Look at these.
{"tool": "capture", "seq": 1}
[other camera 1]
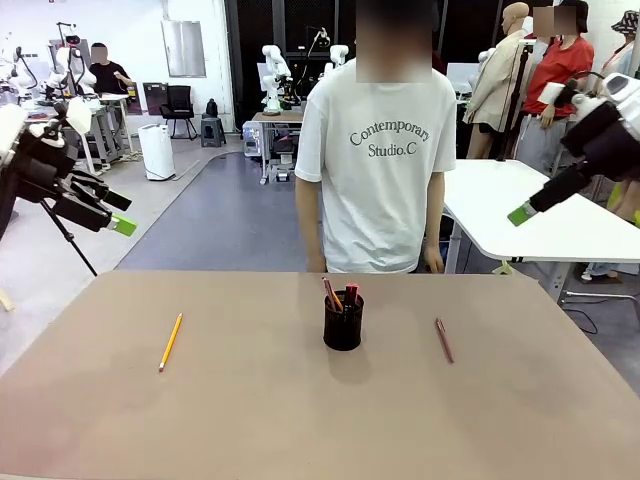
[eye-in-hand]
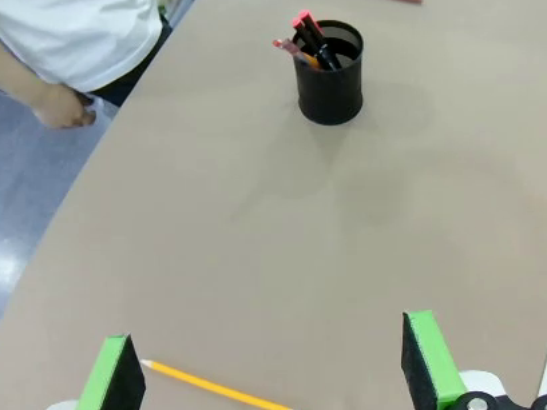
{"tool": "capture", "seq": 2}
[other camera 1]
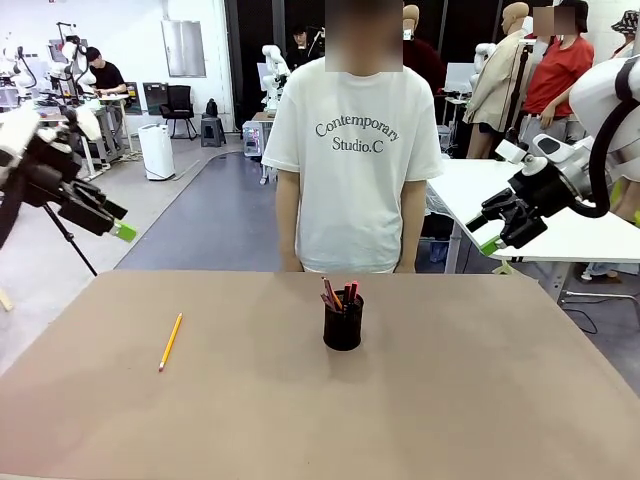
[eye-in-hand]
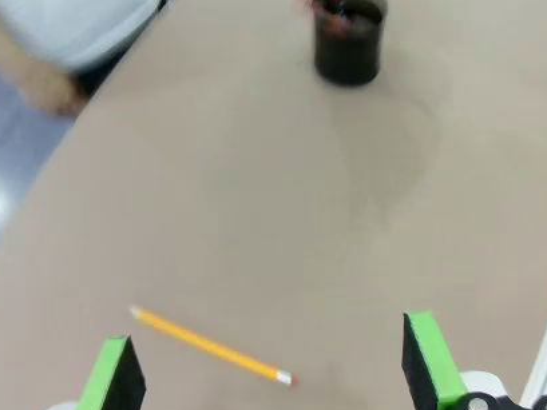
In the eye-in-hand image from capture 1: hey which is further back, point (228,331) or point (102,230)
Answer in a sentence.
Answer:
Point (102,230) is more distant.
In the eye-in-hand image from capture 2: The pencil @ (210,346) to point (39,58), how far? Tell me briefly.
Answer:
Around 54.4 centimetres.
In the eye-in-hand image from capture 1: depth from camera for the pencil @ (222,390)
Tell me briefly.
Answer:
Approximately 46.2 centimetres.
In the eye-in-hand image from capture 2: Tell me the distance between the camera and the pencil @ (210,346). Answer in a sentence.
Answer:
Its depth is about 45.7 centimetres.
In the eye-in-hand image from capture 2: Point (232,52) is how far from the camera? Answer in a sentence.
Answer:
It's 60.3 centimetres away.
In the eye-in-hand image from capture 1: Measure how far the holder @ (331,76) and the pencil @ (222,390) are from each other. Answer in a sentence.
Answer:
I get 34.9 centimetres.
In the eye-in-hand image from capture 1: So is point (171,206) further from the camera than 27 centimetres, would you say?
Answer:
yes
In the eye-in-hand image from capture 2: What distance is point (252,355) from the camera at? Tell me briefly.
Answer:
Around 45.6 centimetres.
